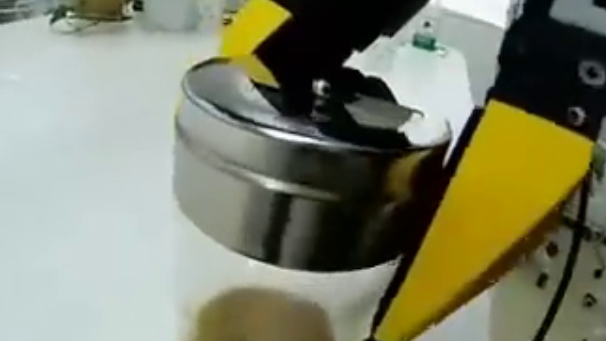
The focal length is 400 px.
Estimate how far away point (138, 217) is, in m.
0.230
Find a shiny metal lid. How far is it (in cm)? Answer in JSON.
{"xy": [298, 193], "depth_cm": 6.2}
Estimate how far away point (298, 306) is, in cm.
7.5
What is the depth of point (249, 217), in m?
0.067
